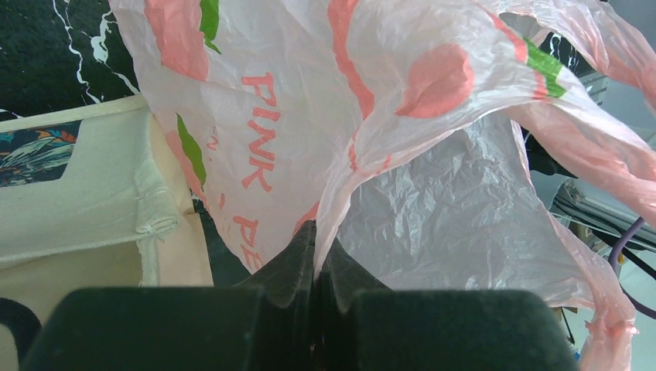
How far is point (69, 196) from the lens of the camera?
158 millimetres

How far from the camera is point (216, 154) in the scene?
0.707 feet

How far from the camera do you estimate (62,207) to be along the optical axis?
14.9 cm

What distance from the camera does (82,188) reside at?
0.543 feet

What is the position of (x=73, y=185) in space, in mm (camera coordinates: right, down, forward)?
(-127, -1, 169)

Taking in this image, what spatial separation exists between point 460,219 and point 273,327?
298mm

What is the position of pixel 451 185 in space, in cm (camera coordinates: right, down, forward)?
(12.3, -0.3, 31.8)

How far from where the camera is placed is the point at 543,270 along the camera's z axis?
0.270m

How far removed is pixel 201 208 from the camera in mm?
381

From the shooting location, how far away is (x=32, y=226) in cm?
13.7

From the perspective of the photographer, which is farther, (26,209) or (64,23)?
(64,23)

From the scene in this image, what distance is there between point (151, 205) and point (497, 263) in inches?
10.86

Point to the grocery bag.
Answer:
(403, 163)

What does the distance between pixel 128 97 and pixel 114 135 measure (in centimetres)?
8.5

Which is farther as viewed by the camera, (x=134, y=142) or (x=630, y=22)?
(x=630, y=22)

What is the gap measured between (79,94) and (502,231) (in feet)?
1.275

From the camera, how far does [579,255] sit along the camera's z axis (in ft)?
0.831

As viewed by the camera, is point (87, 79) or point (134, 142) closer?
point (134, 142)
